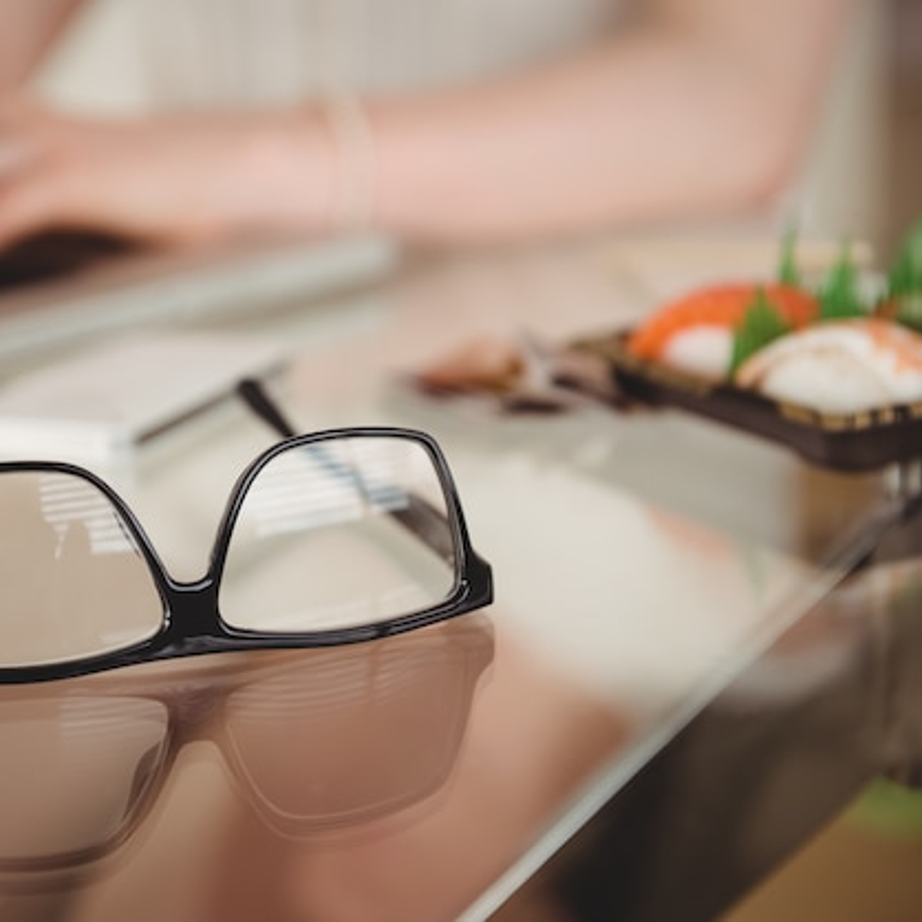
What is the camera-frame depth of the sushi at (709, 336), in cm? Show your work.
Edge pixels: (626, 347), (817, 304)
Actual span parallel to the image plane ≈ 6.4 cm
Span in the image = √((817 - 626)² + (347 - 304)²) = 196 px
Focal length ≈ 1340 px
Depth = focal length × actual span / span in the image = 1340 × 6.4 / 196 = 43.8 cm
